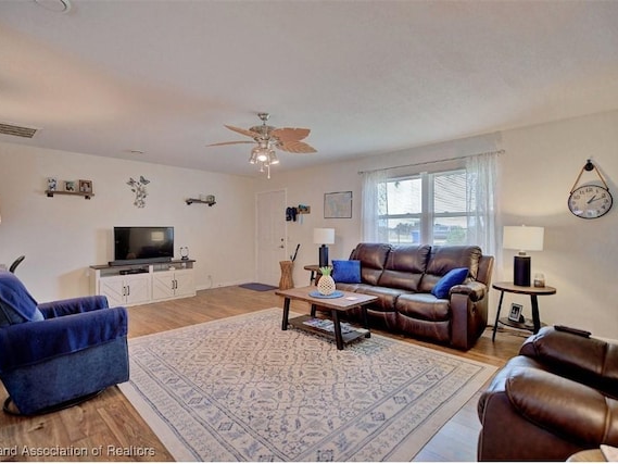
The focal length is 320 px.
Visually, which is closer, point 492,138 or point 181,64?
point 181,64

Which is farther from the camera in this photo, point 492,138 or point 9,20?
point 492,138

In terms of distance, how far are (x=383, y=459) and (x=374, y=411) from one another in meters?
0.45

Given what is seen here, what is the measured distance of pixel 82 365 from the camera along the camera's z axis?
87.9 inches

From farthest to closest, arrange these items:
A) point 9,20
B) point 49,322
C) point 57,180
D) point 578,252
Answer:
point 57,180, point 578,252, point 49,322, point 9,20

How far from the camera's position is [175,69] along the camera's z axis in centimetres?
235

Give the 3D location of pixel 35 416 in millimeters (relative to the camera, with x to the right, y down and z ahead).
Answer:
(-1788, 1205, 2058)

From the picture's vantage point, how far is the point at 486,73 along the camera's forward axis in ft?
8.05

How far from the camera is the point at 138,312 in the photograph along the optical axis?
4.68 meters

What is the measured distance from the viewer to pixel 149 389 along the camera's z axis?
2415 mm

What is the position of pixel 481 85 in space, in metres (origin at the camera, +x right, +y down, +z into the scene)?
(1.43, -1.22, 2.66)

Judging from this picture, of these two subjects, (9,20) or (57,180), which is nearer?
(9,20)

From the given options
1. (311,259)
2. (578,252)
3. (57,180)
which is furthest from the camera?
(311,259)

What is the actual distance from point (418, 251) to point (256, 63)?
10.1 ft

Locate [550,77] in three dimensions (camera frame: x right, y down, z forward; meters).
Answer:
(1.90, -1.22, 2.54)

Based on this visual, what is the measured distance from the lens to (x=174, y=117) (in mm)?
3365

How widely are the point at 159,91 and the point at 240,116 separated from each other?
32.2 inches

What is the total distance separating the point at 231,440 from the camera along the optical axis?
1.83 m

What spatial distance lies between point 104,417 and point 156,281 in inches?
140

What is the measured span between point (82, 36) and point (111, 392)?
2448 millimetres

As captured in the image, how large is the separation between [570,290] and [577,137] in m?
1.67

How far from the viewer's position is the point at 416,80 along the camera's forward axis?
258cm

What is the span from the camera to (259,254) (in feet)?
24.1
